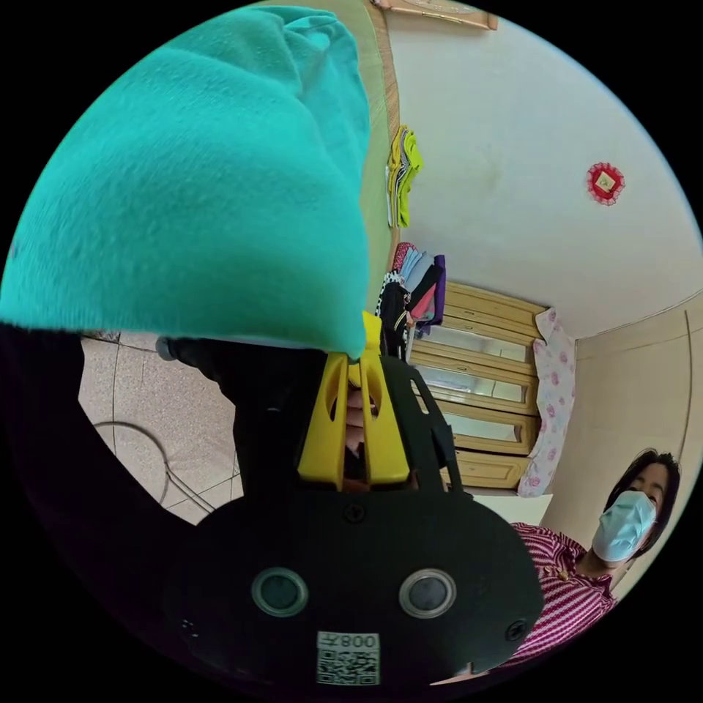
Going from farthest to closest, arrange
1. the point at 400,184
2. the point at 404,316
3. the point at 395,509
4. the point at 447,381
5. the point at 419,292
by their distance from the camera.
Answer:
the point at 447,381 > the point at 419,292 > the point at 404,316 > the point at 400,184 > the point at 395,509

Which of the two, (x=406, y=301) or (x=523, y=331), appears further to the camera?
(x=523, y=331)

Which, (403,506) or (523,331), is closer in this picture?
(403,506)

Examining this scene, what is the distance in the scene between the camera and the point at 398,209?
0.633 m

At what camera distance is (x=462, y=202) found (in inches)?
32.46

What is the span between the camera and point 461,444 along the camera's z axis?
138.1cm

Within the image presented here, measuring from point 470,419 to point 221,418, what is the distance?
1.678 meters

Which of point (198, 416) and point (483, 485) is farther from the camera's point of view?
point (483, 485)

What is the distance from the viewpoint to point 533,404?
136.7 cm

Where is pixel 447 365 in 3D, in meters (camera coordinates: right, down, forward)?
(0.743, 0.062, 1.550)

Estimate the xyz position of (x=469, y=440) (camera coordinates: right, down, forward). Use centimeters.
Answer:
(88.2, 63.6, 137.6)

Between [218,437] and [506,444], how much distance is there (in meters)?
1.928

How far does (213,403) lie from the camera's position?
2.127 ft

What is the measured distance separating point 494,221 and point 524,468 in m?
1.925

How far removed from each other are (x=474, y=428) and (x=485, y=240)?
138.7 centimetres

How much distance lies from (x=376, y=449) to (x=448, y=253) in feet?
5.295

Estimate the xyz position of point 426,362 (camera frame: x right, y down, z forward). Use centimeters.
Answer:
(56.9, 3.8, 157.6)

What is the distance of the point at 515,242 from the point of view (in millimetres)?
945

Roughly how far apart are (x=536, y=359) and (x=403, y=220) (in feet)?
5.314

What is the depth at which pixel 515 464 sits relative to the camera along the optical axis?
50.72 inches

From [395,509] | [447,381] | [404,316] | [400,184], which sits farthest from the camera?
[447,381]

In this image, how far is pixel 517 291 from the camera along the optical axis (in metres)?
1.441

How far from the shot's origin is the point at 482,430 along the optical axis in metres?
1.421
